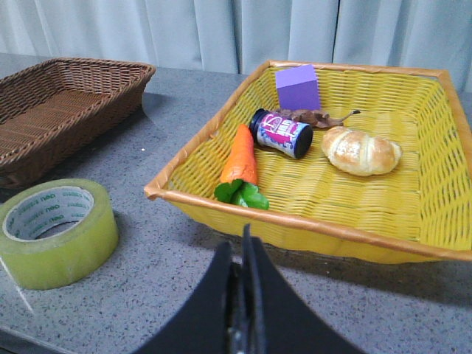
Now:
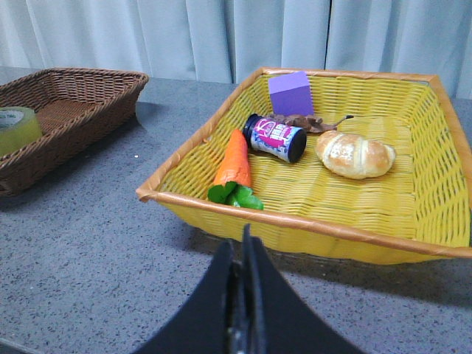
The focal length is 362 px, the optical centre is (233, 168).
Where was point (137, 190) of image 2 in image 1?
[145, 188]
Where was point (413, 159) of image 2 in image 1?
[419, 156]
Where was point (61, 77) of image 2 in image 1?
[68, 67]
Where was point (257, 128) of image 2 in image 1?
[264, 124]
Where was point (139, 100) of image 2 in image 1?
[145, 91]
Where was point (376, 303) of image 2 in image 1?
[378, 301]
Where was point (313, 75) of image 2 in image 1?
[320, 68]
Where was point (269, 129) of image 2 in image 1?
[275, 125]
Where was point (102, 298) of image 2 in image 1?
[111, 292]
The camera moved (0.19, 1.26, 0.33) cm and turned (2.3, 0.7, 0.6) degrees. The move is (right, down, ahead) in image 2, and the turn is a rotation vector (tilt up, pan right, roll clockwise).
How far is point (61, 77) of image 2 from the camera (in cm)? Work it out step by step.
In image 1: (68, 67)
Lens distortion: small
With the camera's turn undone = (68, 67) rotated by (-2.3, -0.7, -0.6) degrees = (63, 84)
Disparity in y = 84 - 77 = 7 px, too small to triangulate
Depth: about 70.7 cm
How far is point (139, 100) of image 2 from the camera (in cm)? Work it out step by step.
In image 1: (145, 91)
Lens distortion: small
With the camera's turn undone = (145, 91) rotated by (-2.3, -0.7, -0.6) degrees = (140, 107)
Disparity in y = 107 - 100 = 7 px, too small to triangulate
Depth: about 73.9 cm
